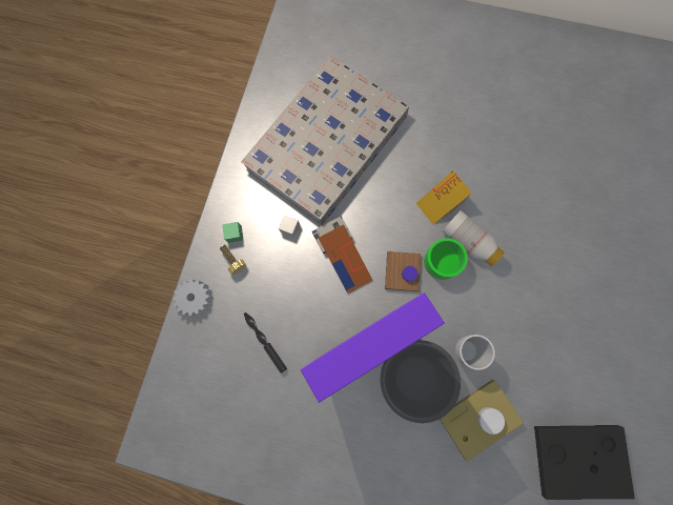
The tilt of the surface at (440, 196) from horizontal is 39 degrees.
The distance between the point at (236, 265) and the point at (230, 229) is 6.0 cm.
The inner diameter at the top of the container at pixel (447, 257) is 5.2 cm.
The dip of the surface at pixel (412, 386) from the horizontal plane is 0 degrees.
